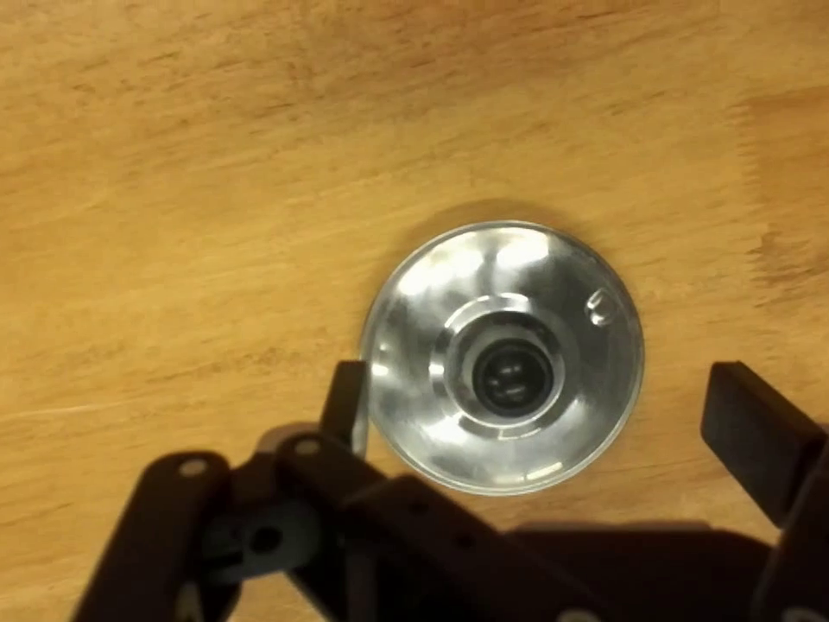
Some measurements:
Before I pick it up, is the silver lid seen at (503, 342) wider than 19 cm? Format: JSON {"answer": false}
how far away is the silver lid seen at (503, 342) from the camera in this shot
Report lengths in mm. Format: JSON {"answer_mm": 200}
